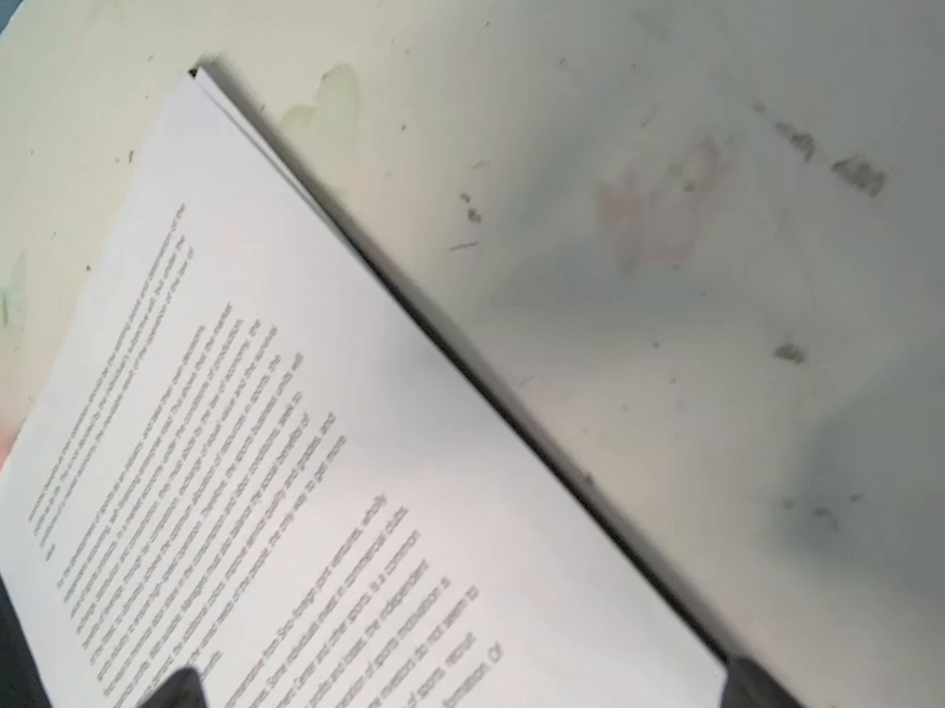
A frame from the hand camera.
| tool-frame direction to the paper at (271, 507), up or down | down |
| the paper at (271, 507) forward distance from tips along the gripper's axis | 8.0 centimetres |
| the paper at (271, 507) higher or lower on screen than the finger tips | higher |
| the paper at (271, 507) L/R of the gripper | left |
